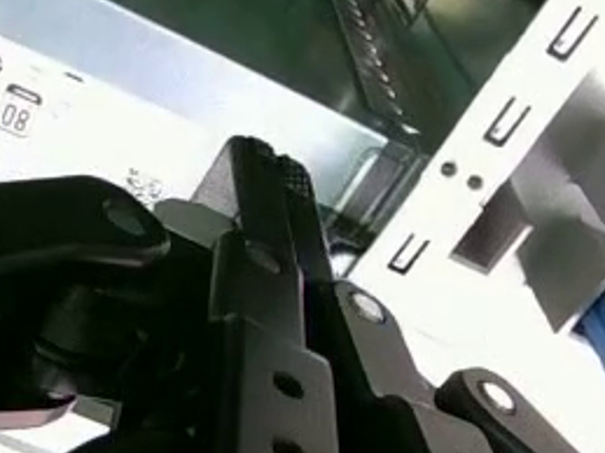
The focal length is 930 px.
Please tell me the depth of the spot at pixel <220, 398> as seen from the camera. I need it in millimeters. 87 mm.
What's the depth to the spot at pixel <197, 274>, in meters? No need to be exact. 0.12 m.
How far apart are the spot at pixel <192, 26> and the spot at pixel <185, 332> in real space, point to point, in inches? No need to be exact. 5 in.
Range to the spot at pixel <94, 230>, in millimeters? 110 mm.
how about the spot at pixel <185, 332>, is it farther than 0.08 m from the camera Yes.
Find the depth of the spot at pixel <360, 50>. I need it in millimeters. 272 mm.
